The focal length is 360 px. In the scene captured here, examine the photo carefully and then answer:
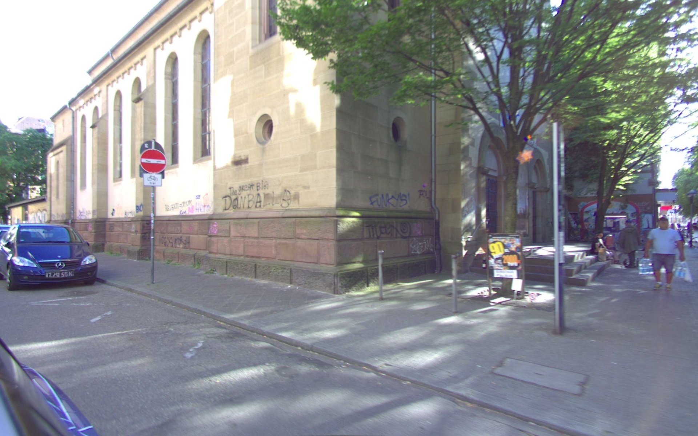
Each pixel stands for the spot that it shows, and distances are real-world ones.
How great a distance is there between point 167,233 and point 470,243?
426 inches

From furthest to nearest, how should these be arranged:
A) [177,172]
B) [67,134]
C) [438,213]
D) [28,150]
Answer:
[28,150]
[67,134]
[177,172]
[438,213]

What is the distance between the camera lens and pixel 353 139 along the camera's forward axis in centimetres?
809

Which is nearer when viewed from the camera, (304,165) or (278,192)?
(304,165)

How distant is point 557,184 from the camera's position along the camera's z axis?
4.80 metres

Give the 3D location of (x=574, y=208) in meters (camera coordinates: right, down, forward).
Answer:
(18.37, -0.63, 28.90)

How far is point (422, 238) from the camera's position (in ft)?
32.8

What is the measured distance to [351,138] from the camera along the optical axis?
318 inches

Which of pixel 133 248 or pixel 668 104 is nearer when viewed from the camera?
pixel 668 104

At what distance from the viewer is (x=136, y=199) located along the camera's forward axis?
14950 mm

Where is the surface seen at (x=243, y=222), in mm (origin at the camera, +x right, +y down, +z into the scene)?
(-2689, 156, 9687)

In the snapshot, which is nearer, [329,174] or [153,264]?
[329,174]

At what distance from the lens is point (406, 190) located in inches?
381

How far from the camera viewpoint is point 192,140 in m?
12.8

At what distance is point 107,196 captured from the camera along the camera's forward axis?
61.7ft

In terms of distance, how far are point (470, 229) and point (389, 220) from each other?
10.2 feet

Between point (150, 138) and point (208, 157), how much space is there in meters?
4.08

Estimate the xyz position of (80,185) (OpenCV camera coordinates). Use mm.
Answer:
(-16187, -1855, 22285)

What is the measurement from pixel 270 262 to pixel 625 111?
28.6 ft

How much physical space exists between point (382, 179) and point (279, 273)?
3303 millimetres

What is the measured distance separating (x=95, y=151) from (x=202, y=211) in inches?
421

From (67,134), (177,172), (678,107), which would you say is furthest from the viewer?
(67,134)

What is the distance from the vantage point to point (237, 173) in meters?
10.0
